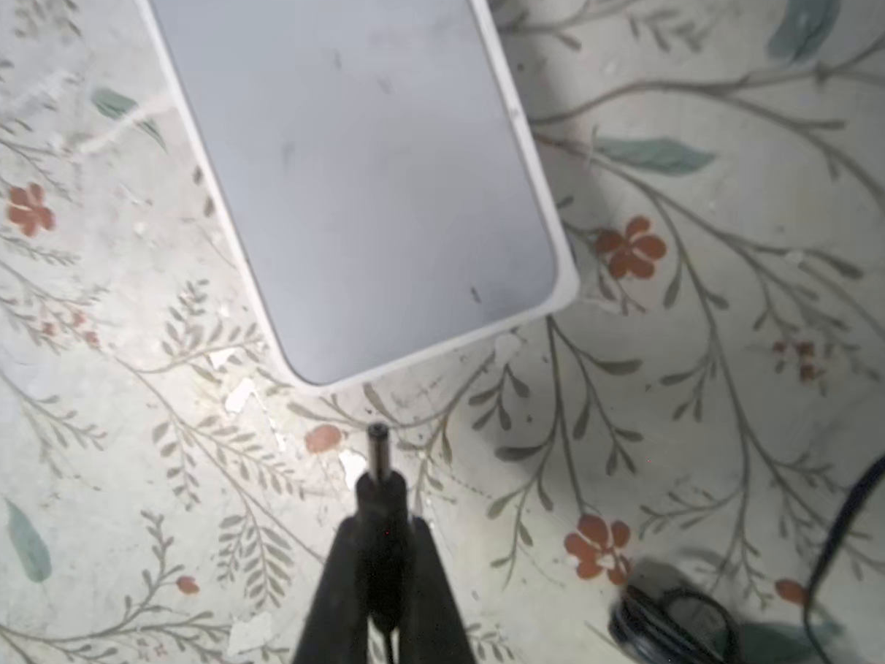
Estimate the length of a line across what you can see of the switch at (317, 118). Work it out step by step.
Real span ≈ 6.9 cm
Opposite edges: (198, 163), (502, 50)
Span in pixels = √((502 - 198)² + (163 - 50)²) = 324 px
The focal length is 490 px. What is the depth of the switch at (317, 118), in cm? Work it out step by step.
Distance from the camera = focal length × real span / span in pixels = 490 × 6.9 / 324 = 10.4 cm
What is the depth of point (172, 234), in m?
0.135
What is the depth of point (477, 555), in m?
0.136
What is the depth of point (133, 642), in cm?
14.9
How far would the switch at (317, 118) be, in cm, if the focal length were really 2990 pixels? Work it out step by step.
Distance from the camera = focal length × real span / span in pixels = 2990 × 6.9 / 324 = 63.7 cm
